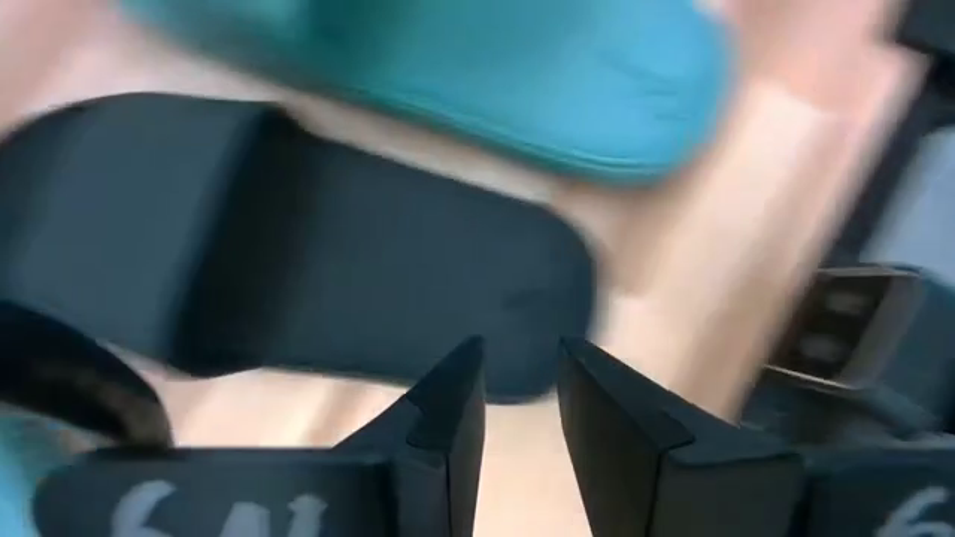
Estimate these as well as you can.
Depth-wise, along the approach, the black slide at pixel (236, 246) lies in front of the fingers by 4.8 centimetres.
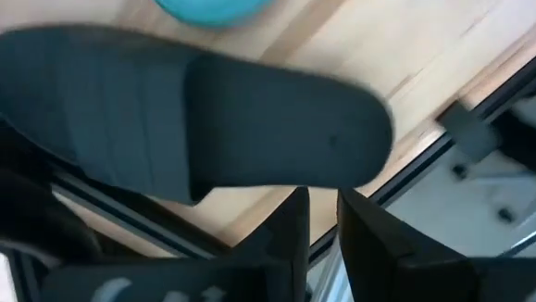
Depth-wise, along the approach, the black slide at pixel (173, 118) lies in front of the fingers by 4.5 centimetres.
